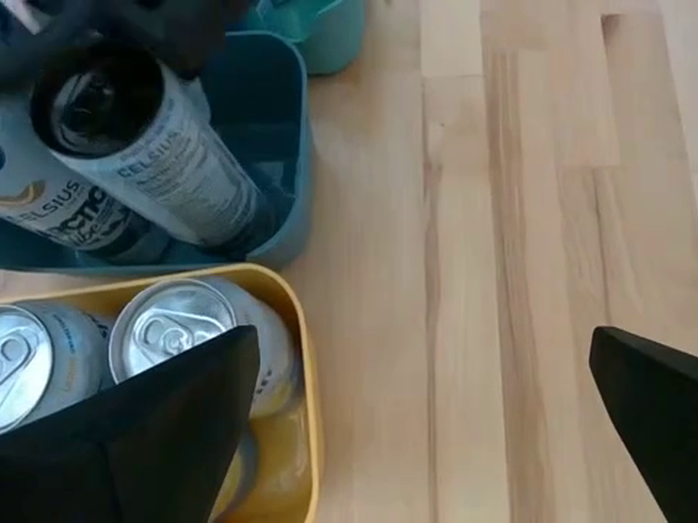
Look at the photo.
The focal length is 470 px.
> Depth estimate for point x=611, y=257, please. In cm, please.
29.9 centimeters
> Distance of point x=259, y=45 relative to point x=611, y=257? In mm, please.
264 millimeters
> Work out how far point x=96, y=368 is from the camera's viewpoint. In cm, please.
21.9 centimeters
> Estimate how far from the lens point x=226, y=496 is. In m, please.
0.256 meters
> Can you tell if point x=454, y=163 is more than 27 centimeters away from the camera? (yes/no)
yes
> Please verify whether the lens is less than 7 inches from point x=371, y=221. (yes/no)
no
